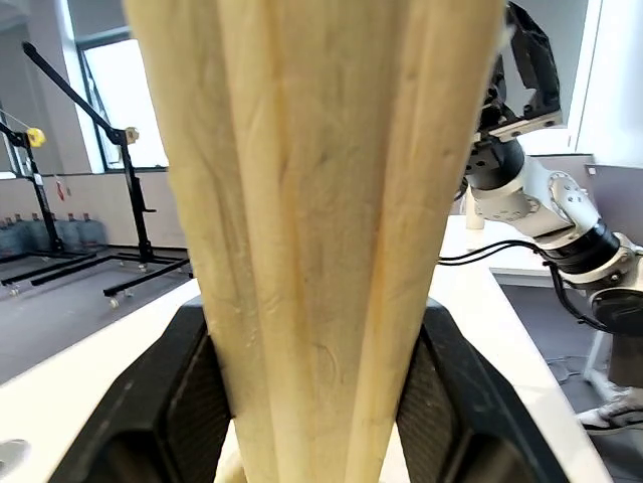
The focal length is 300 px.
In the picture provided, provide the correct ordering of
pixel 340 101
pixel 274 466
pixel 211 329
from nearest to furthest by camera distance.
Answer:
pixel 340 101 → pixel 211 329 → pixel 274 466

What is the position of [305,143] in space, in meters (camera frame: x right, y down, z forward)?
(-0.002, -0.018, 0.046)

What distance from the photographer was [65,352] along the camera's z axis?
47.7cm

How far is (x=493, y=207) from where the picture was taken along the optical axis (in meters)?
0.296

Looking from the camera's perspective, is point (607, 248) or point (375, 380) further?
point (607, 248)

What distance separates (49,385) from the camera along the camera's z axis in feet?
1.339

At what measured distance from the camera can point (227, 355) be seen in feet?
0.218

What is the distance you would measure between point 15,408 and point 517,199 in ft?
2.018

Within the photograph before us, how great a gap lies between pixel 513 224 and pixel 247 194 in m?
0.339

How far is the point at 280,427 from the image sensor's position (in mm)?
76

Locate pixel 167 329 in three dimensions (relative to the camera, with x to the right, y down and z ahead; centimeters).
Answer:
(-3.4, 1.4, 6.7)

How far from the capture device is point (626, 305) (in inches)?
11.97

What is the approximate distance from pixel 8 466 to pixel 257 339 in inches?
16.69

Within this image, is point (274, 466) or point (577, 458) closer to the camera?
point (274, 466)

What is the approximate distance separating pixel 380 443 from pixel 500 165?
9.97 inches

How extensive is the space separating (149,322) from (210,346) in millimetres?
580

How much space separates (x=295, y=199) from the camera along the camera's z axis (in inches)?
1.97

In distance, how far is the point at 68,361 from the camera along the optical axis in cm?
45.7

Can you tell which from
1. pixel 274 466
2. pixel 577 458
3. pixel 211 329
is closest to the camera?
pixel 211 329

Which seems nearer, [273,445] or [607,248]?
[273,445]

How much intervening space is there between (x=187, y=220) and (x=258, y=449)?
0.210 ft

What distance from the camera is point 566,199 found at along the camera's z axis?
29.0 cm

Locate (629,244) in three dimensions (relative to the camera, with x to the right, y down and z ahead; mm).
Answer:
(318, -20, 313)
